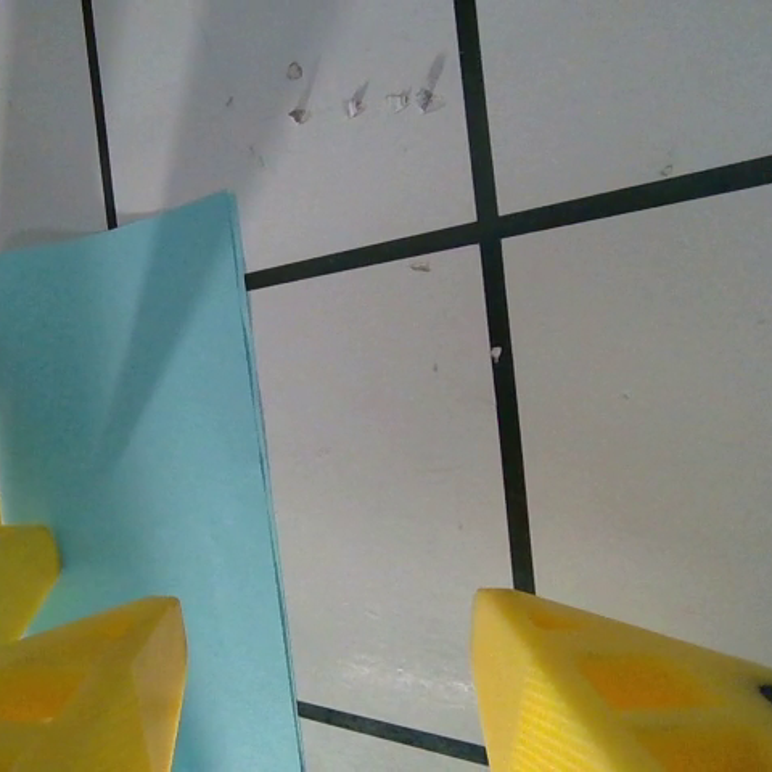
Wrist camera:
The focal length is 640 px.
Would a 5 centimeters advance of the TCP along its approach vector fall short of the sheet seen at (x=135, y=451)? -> Yes.
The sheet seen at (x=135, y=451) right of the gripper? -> No.
